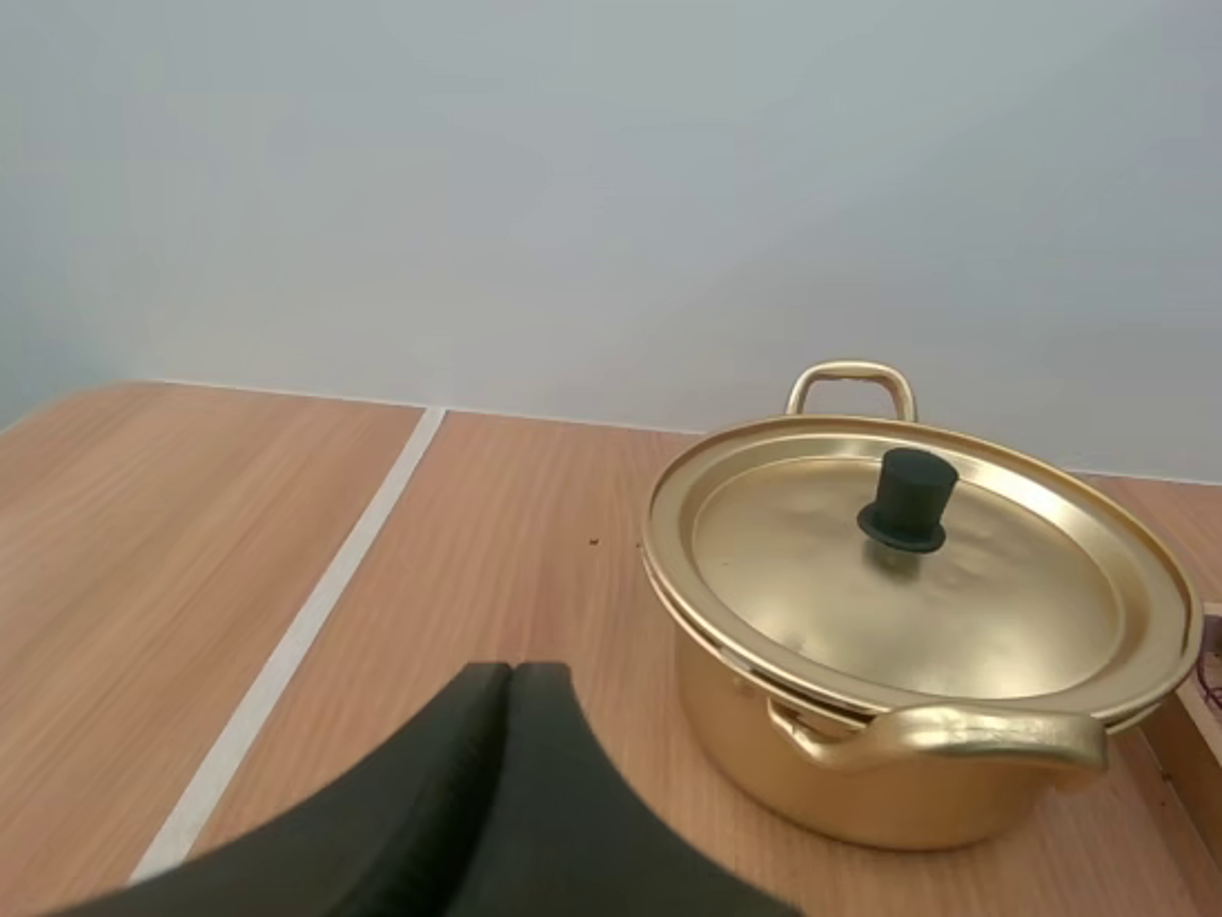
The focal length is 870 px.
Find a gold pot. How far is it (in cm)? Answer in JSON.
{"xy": [895, 675], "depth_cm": 23.0}
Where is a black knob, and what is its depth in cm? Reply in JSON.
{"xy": [915, 479], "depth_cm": 26.1}
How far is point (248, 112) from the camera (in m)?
0.43
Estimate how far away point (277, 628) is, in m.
0.34
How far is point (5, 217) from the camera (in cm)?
47.7
